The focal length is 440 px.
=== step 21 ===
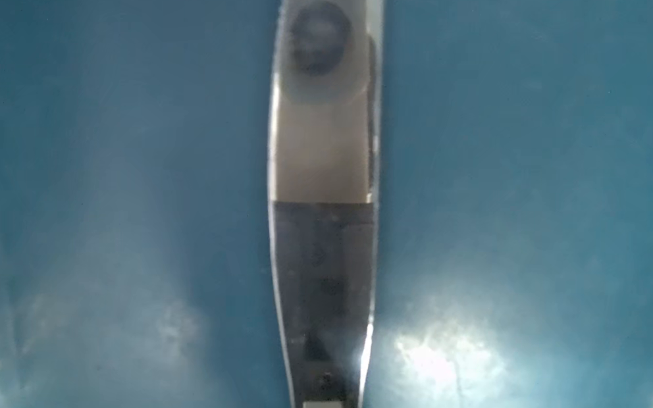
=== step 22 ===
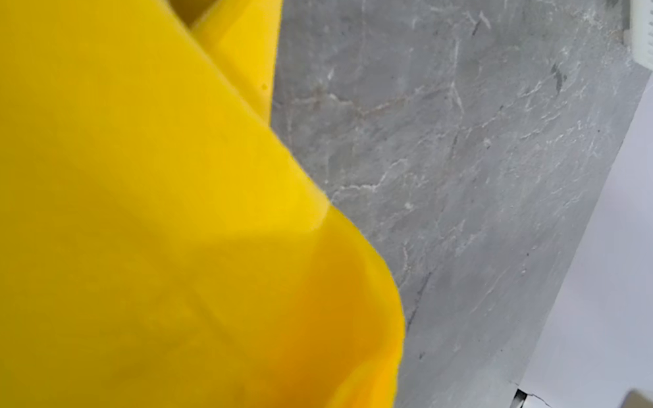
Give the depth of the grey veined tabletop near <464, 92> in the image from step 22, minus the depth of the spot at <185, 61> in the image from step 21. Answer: 100 millimetres
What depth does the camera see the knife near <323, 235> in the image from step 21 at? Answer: 69 millimetres
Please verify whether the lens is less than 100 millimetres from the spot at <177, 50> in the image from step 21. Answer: yes
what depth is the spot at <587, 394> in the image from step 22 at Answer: 546 millimetres
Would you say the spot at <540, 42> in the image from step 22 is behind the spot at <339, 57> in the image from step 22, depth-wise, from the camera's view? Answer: yes
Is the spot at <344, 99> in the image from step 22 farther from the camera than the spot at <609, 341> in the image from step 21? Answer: yes
